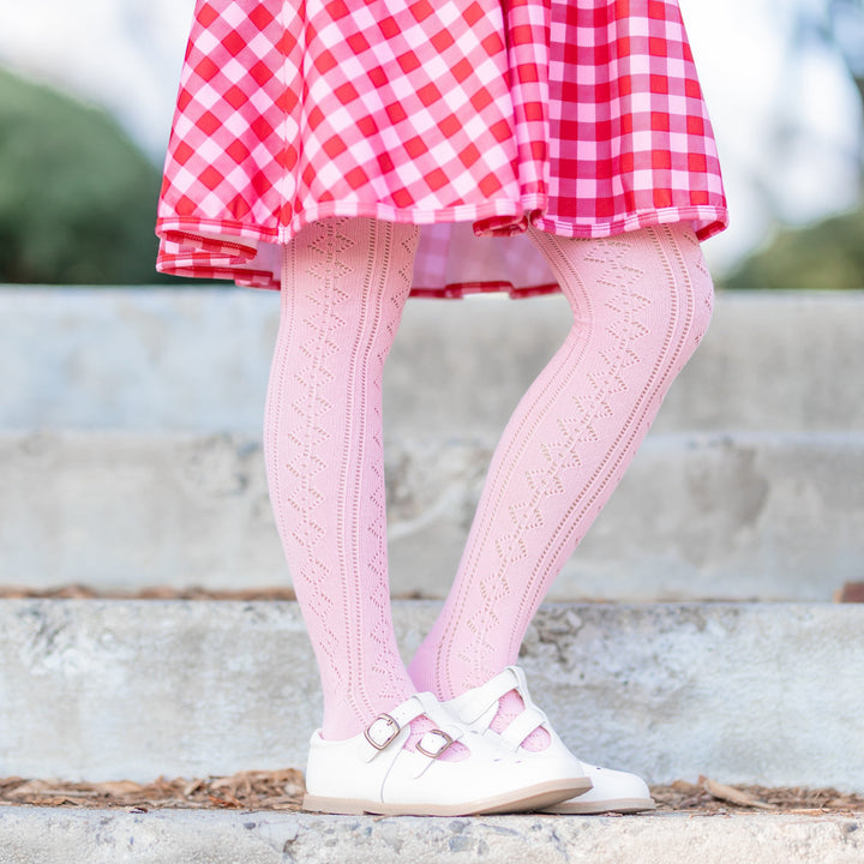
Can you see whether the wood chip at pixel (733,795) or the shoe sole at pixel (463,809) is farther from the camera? wood chip
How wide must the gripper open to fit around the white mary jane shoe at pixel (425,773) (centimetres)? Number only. 7.5
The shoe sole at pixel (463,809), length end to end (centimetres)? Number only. 17.4
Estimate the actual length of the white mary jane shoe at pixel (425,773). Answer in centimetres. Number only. 17.6
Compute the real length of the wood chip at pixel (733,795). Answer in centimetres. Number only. 5.8
